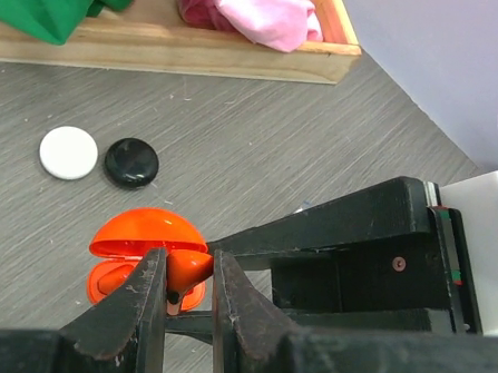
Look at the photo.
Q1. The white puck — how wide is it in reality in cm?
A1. About 4.8 cm across.

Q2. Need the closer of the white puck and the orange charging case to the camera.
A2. The orange charging case is closer.

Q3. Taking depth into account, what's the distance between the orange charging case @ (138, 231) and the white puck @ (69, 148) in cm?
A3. About 23.5 cm.

